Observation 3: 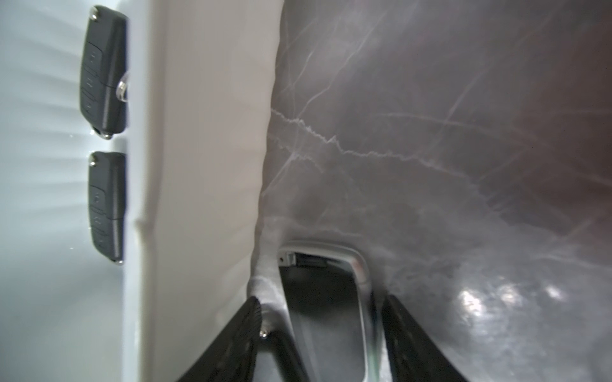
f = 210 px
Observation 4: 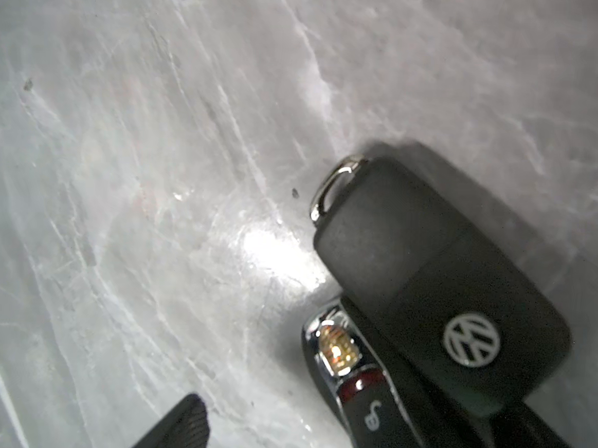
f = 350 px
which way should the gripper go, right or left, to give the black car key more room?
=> left
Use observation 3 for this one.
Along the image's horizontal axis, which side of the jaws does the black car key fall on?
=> left
